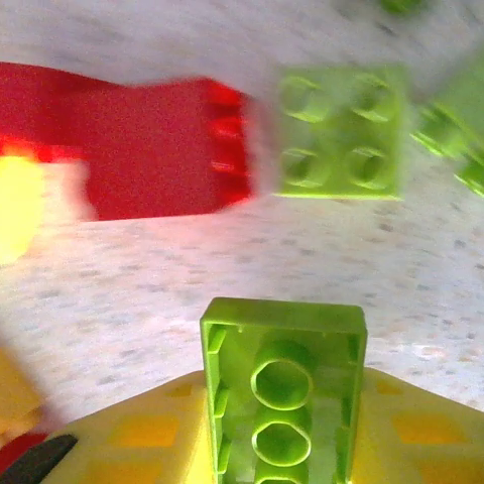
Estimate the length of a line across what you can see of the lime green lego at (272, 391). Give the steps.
Real span ≈ 2.9 cm
Opposite edges: (208, 391), (359, 391)
Span in pixels = 359 − 208 = 151 px
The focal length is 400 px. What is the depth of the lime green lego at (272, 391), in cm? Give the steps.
Distance = focal length × real span / span in pixels = 400 × 2.9 / 151 = 7.7 cm
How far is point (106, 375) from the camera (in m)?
0.153
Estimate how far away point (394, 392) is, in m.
0.077
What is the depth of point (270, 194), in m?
0.123
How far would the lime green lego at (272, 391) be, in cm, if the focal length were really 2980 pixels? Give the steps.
Distance = focal length × real span / span in pixels = 2980 × 2.9 / 151 = 57.2 cm
